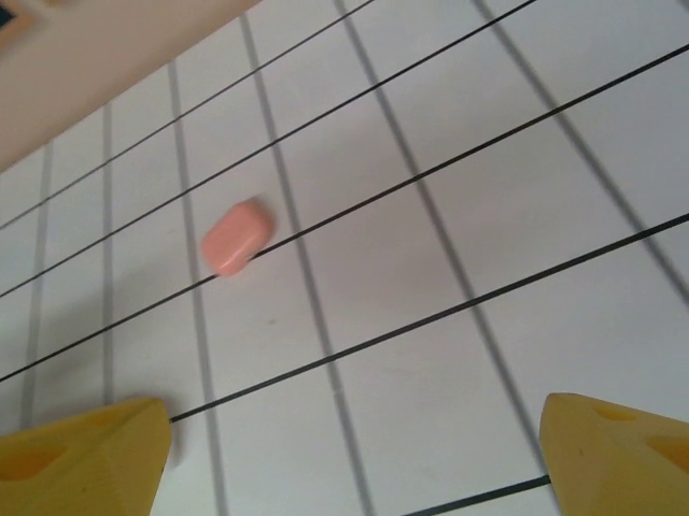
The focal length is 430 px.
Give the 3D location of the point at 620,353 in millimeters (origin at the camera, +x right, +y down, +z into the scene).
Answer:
(144, 47, 220)

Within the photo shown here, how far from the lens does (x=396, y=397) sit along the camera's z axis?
0.845 feet

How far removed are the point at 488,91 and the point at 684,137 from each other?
123 millimetres

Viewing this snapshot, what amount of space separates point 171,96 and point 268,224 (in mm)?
240

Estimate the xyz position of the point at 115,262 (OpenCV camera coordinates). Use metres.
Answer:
(-0.219, 0.000, 0.405)

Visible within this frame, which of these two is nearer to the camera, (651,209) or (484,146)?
(651,209)

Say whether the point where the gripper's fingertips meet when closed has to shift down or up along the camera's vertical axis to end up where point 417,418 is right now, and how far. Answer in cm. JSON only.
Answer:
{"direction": "down", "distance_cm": 5.7}

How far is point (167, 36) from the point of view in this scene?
0.477m

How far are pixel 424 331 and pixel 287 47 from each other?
31.2cm

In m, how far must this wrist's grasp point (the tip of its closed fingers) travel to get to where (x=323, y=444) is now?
0.190

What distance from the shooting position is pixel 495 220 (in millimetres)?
271

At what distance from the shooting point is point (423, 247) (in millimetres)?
284

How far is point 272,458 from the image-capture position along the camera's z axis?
275mm

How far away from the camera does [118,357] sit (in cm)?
36.0

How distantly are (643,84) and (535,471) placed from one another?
0.241m

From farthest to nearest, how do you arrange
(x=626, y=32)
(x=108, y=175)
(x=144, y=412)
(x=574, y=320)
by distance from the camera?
(x=108, y=175) > (x=626, y=32) > (x=574, y=320) > (x=144, y=412)

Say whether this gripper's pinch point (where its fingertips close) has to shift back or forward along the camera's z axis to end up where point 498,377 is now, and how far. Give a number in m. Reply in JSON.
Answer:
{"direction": "forward", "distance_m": 0.146}

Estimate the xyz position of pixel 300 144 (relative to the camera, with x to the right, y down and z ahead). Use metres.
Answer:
(-0.037, -0.100, 0.362)

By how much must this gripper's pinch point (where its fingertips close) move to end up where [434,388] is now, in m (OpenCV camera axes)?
(0.051, 0.040, 0.158)

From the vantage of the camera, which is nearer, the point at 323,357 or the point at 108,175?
the point at 323,357

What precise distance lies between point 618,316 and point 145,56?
21.01 inches

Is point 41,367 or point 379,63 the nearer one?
point 379,63

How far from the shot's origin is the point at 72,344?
1.282ft

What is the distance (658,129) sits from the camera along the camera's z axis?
25.1 centimetres

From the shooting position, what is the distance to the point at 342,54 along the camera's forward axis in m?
0.380

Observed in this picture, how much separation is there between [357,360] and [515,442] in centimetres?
10.2

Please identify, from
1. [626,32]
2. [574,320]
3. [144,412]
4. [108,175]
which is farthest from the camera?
[108,175]
